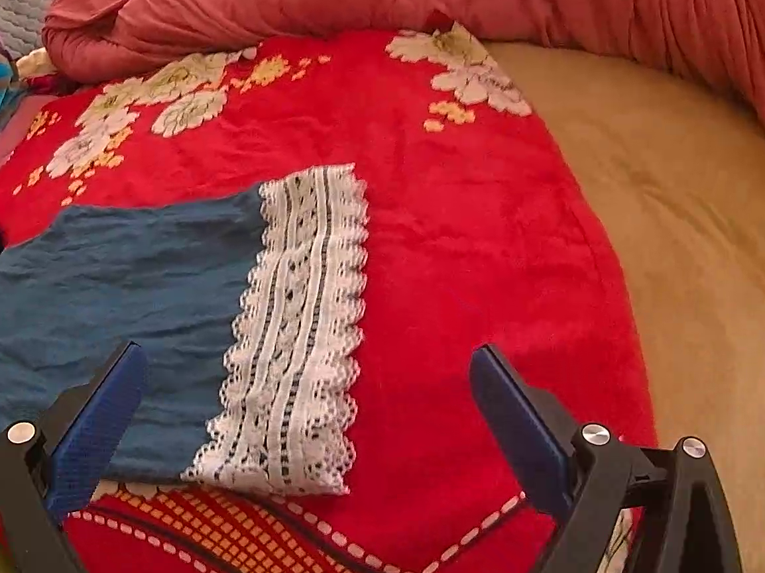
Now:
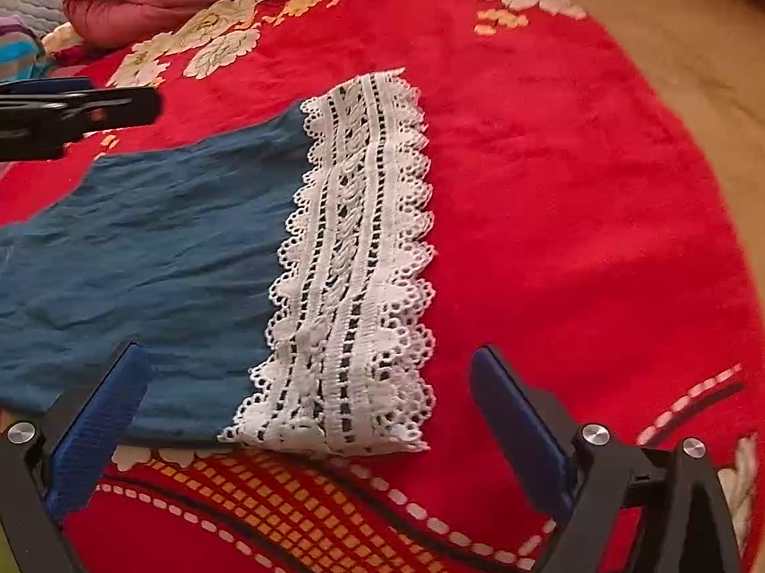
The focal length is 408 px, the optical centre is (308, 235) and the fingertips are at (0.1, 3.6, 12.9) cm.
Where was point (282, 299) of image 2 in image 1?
[234, 366]
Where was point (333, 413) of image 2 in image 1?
[275, 461]
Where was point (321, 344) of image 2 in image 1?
[266, 407]
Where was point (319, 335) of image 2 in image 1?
[265, 400]
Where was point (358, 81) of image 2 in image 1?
[312, 174]
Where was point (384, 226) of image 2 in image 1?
[323, 313]
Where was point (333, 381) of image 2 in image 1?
[276, 437]
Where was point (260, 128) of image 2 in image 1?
[222, 203]
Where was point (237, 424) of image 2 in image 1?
[197, 466]
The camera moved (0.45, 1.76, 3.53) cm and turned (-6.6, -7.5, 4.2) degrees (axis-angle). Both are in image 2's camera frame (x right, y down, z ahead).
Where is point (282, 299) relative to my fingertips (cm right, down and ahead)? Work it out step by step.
In image 1: (234, 366)
Lens distortion: too large to triangulate
Depth by eye ≈ 17.2 cm
Right of the camera = (x - centre x) * depth / focal length = (282 - 308) * 17.2 / 408 = -1.1 cm
Down from the camera = (y - centre y) * depth / focal length = (299 - 235) * 17.2 / 408 = 2.7 cm
From the fingertips = (right, down, depth) - fingertips = (-1.1, 2.7, 17.2) - (0.1, 3.6, 12.9) = (-1.2, -0.9, 4.3) cm
Would closing now pinch that exact spot? no
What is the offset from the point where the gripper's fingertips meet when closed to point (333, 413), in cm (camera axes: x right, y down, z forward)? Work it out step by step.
In image 1: (275, 461)
Lens distortion: too large to triangulate
Depth by eye ≈ 11.0 cm
Right of the camera ≈ 0.7 cm
Down from the camera ≈ 5.2 cm
From the fingertips = (right, down, depth) - fingertips = (0.7, 5.2, 11.0) - (0.1, 3.6, 12.9) = (0.6, 1.6, -1.9) cm
Would closing now pinch that exact spot? yes
